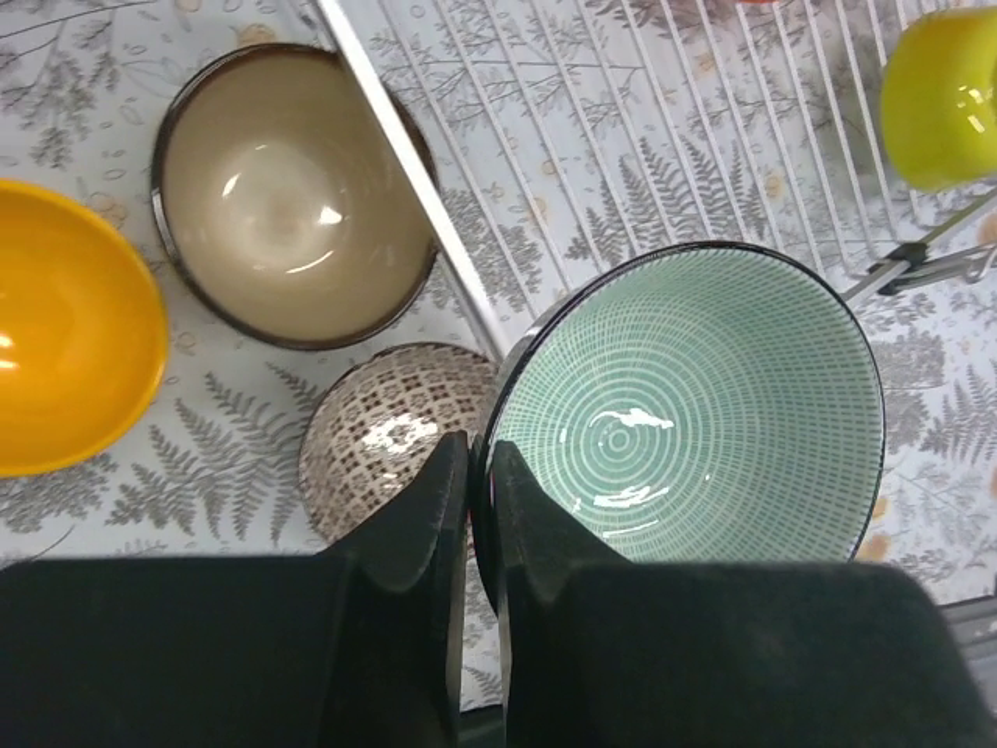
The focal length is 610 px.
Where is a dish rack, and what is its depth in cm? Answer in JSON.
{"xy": [600, 131], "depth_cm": 36.3}
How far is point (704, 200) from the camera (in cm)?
39.9
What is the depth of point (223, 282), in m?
0.228
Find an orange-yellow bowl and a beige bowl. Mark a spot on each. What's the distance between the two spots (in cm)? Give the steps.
Orange-yellow bowl: at (84, 335), depth ≈ 25.8 cm
Beige bowl: at (292, 222), depth ≈ 27.4 cm
Offset in the image plane ≈ 9.9 cm
Depth offset = 27.4 − 25.8 = 1.6 cm
Straight-line distance = √(offset in the image plane² + depth offset²) = √(9.9² + 1.6²) = 10.0 cm
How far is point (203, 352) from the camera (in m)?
0.304
